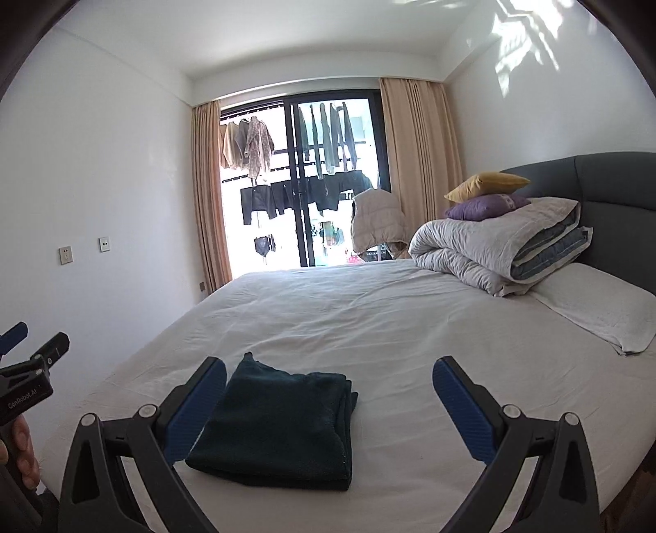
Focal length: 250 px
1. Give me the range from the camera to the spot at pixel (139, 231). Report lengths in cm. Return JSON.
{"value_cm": 141.8}
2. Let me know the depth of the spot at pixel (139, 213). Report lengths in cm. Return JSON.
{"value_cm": 141.0}
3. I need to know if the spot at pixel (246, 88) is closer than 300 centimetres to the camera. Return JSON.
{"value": true}
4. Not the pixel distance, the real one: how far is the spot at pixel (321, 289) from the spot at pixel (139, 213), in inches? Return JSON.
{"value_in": 57.9}
